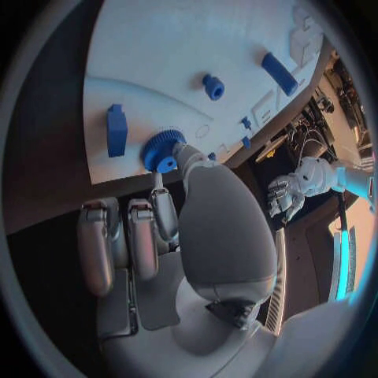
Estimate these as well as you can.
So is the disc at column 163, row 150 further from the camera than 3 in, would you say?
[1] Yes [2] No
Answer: 1
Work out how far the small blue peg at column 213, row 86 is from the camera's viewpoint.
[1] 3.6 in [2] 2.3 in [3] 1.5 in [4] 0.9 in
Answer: 2
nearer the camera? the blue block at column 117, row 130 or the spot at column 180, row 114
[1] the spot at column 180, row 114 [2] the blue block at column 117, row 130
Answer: 2
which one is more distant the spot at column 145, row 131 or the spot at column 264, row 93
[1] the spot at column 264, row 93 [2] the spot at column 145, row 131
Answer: 1
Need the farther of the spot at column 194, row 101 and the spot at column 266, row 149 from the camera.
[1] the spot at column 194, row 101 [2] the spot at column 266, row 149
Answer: 2
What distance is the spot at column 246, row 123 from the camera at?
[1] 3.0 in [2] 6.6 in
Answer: 2
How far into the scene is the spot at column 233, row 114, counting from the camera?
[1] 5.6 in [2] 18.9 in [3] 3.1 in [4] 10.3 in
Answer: 1
